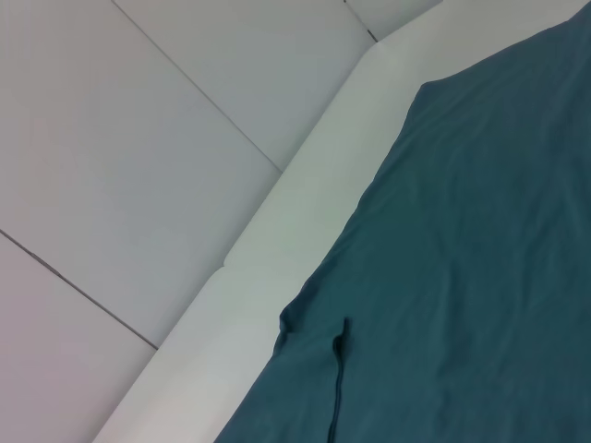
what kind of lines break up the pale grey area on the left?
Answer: thin, straight dark seams
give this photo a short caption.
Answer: dark teal cloth on a white surface
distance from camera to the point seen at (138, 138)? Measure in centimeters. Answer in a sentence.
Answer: The point seen at (138, 138) has a depth from the camera of 88.9 cm.
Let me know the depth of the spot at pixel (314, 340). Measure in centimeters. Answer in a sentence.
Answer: Judging by eye, the spot at pixel (314, 340) is 52.3 cm from the camera.
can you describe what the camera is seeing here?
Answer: a dark teal cloth with some wrinkles and folds is spread over a plain white surface, filling the right side of the view. on the upper left there are pale grey panels or tiles separated by thin dark lines. the whole view looks tilted, and nothing else is lying around.
